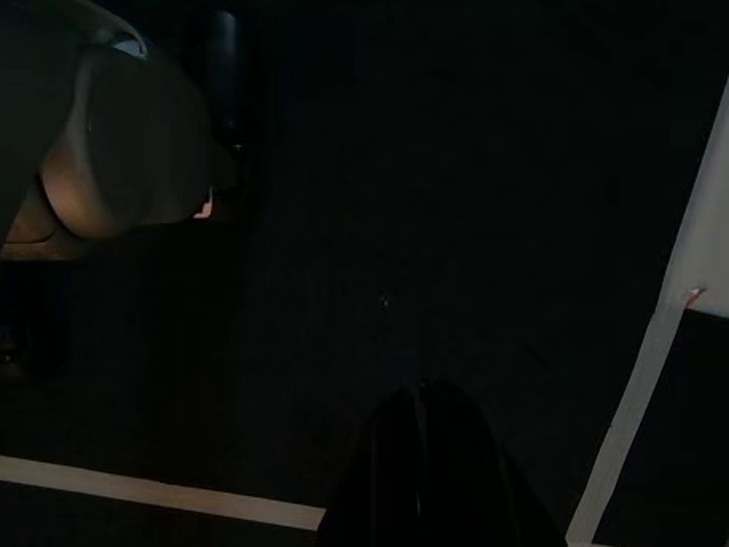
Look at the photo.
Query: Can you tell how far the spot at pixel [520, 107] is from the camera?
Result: 57.9cm.
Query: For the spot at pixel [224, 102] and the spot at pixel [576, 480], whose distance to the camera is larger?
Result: The spot at pixel [576, 480].
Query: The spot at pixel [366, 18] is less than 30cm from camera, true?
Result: No.
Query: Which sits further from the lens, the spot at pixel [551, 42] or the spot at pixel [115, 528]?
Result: The spot at pixel [115, 528].
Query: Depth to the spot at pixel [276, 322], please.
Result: 61.6cm.
